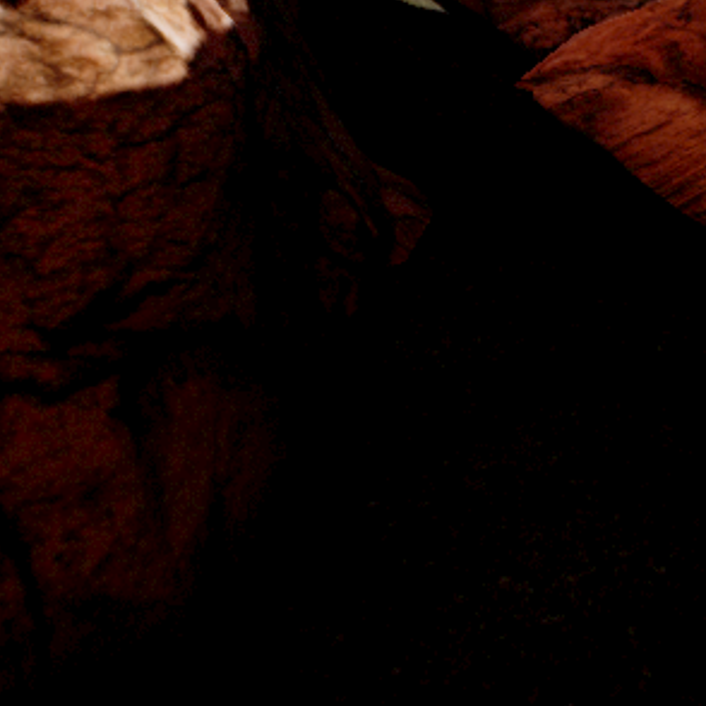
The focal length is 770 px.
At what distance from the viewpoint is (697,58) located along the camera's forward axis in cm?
1458

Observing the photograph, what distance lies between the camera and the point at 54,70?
19.3 ft

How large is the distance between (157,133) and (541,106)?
10.8 m

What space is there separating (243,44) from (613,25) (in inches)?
497

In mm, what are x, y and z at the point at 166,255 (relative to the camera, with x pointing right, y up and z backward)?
(-1540, 865, -6776)

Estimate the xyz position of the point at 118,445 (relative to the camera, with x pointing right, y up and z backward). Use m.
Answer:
(-1.67, -0.62, -6.17)

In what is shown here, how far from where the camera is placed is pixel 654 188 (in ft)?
46.3

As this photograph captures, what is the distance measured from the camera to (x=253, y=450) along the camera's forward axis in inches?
293

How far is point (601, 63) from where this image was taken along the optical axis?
16.2 meters

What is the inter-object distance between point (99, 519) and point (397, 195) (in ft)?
20.4

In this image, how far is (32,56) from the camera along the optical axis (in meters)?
5.76

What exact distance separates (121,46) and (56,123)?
0.84m

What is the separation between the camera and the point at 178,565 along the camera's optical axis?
641cm

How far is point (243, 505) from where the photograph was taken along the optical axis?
7.11m

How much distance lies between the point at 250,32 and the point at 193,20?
0.82 meters

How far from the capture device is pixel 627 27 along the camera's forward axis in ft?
53.1

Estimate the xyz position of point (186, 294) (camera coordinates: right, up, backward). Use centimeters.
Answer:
(-141, 56, -699)
